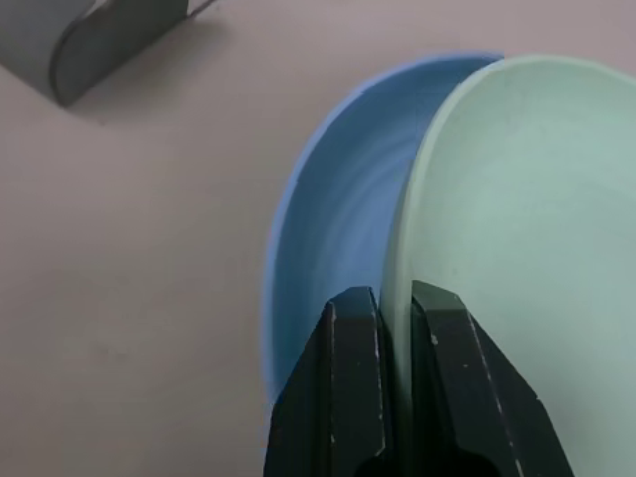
the point at <6, 54> depth (from camera)	0.14 m
the point at <409, 383> to the point at <503, 104> straight line	0.09 m
measured depth of the point at <503, 104>	0.14 m
the point at <524, 467> depth estimate	0.06 m
dist the point at <160, 18> to the point at <7, 449>	0.12 m
the point at <7, 449> or the point at <236, 38> nearer camera	the point at <7, 449>
